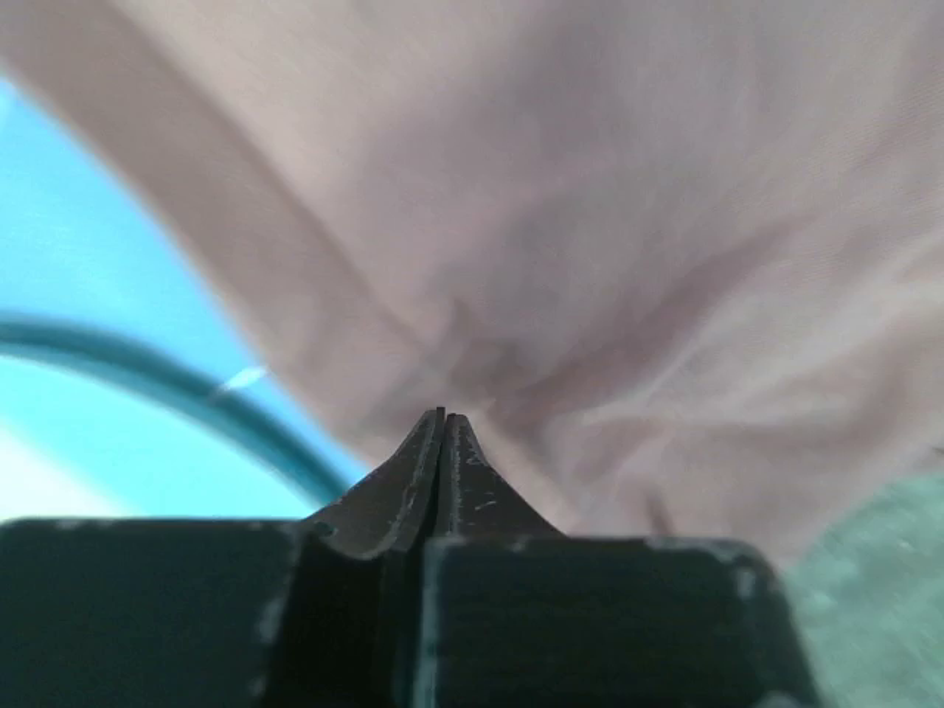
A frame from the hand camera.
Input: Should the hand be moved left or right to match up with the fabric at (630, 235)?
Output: right
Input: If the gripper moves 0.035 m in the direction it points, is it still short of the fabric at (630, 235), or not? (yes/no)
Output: no
